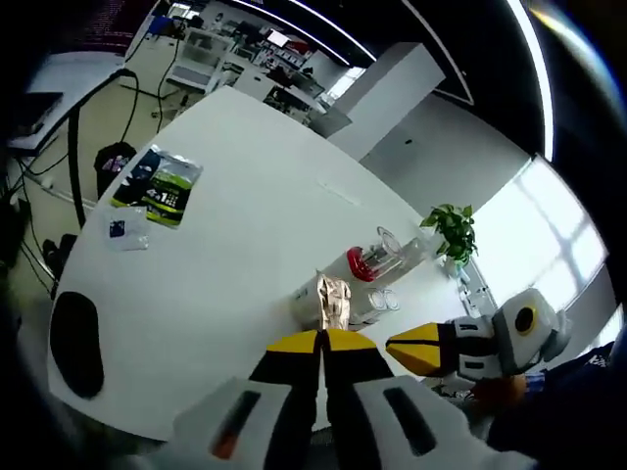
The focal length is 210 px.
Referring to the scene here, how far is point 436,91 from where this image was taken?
2.853 meters

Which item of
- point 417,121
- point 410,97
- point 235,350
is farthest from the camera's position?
point 417,121

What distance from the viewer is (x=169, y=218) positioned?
229 millimetres

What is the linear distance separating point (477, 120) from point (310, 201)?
11.797ft

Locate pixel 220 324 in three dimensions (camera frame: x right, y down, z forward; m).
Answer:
(-0.110, 0.102, 0.201)

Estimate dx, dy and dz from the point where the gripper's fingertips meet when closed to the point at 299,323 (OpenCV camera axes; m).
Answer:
(-0.023, 0.074, 0.148)

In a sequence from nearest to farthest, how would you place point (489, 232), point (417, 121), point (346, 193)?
point (346, 193) < point (489, 232) < point (417, 121)

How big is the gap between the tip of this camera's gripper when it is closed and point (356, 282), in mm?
101

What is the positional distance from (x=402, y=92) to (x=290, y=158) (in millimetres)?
2871

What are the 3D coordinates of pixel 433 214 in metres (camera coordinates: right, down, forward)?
(0.742, -0.129, 1.166)

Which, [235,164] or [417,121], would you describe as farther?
[417,121]

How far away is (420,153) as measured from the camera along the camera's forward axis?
2929 mm

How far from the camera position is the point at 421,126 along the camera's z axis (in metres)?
2.985

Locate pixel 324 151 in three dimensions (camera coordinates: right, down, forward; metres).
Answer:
(0.036, -0.399, 0.926)

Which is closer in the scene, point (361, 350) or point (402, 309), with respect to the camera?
point (361, 350)

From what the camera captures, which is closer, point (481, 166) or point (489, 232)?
point (489, 232)

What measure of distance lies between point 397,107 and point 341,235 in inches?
118.47

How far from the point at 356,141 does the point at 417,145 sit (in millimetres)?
1136

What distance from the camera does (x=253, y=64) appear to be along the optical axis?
2.096m

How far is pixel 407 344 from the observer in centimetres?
14.1

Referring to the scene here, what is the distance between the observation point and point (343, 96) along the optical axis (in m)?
2.719

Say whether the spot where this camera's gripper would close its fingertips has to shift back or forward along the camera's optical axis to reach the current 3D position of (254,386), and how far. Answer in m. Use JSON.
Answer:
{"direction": "back", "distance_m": 0.073}

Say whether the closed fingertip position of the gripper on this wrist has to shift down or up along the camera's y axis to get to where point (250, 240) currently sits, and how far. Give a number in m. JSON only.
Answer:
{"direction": "up", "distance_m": 0.042}

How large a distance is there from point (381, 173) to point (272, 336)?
361.3 cm

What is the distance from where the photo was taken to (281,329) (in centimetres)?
24.9

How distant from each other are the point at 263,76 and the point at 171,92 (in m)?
1.251

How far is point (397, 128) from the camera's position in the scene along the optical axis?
3.367m
